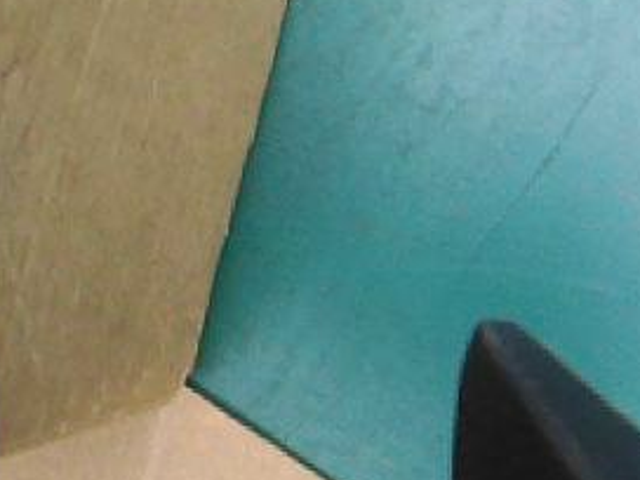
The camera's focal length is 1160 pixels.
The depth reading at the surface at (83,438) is 9.7 in.
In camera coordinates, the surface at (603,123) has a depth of 8.9 in.
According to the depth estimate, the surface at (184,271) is 8.6 in from the camera.
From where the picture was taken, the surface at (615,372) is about 9.0 in away.
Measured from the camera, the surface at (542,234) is 9.0 in away.
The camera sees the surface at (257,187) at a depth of 9.4 in.
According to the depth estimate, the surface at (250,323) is 9.4 in from the camera.
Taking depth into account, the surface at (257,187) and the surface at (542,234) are 2.2 in apart.
